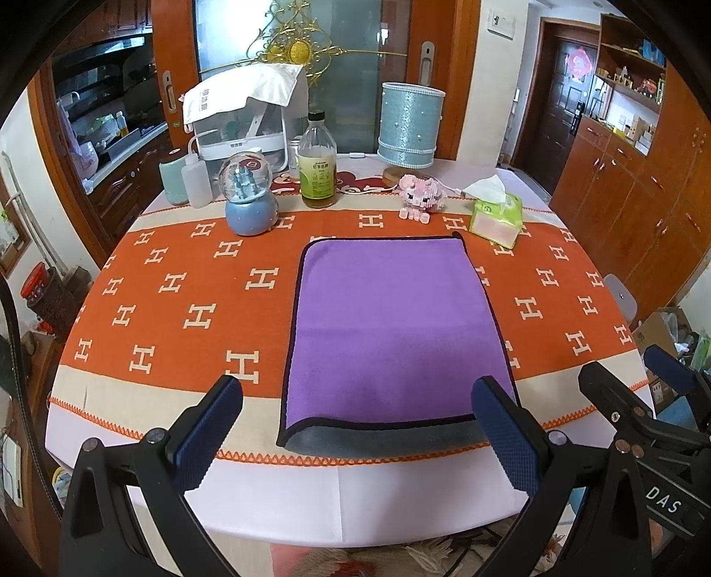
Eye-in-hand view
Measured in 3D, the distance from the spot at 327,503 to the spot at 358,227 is 44.1 centimetres.
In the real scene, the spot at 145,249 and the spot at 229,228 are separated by 21.1 centimetres, point to point.
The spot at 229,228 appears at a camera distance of 49.5 centimetres.
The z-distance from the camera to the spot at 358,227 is 49.7 centimetres.
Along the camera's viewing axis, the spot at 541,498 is 4.3 centimetres out.
